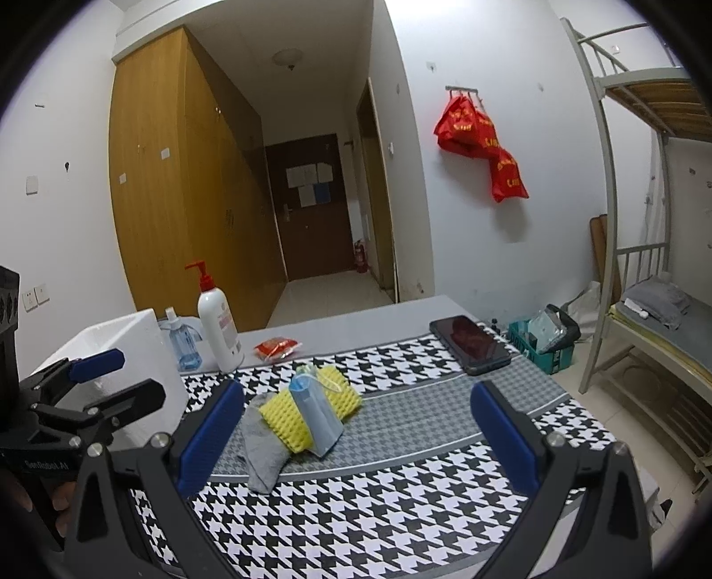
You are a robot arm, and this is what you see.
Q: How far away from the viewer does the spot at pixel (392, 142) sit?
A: Approximately 156.7 centimetres.
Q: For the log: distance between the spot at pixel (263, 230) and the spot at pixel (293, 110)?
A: The distance is about 195.9 centimetres.
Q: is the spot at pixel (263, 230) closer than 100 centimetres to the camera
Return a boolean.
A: false
